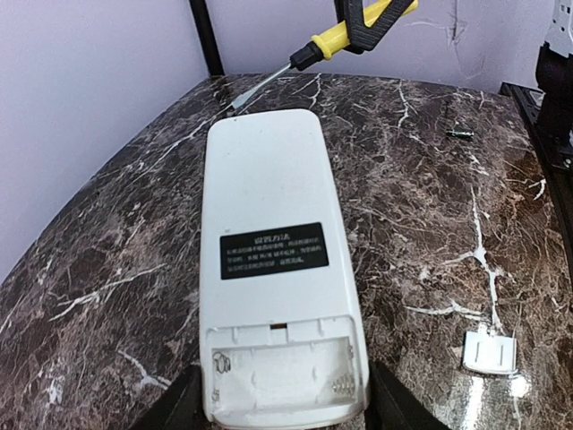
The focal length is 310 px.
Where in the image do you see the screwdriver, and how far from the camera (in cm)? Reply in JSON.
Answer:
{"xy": [334, 40], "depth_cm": 16.9}

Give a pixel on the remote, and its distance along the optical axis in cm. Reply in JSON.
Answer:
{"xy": [269, 206], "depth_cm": 11.4}

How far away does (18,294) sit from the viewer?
12.32 inches

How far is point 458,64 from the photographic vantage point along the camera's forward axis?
531mm

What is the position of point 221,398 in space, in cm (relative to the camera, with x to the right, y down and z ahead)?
(-1.9, 5.9, 8.6)

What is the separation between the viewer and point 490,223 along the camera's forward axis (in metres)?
0.28

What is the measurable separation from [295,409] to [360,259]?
213 millimetres

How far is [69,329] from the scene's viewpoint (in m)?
0.27

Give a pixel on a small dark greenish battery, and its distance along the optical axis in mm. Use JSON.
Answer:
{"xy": [460, 134], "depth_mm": 384}

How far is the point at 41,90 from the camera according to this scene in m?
0.37

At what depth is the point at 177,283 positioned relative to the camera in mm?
294

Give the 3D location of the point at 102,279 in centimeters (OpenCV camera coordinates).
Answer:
(-20.6, 7.3, 31.3)

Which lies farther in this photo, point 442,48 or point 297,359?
point 442,48

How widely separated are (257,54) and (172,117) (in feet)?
0.99

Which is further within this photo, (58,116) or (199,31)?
(199,31)

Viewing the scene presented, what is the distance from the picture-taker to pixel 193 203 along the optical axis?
37.5cm

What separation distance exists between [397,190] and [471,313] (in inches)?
6.42

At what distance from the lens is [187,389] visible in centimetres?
7.8

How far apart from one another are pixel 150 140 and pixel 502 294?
0.58 metres
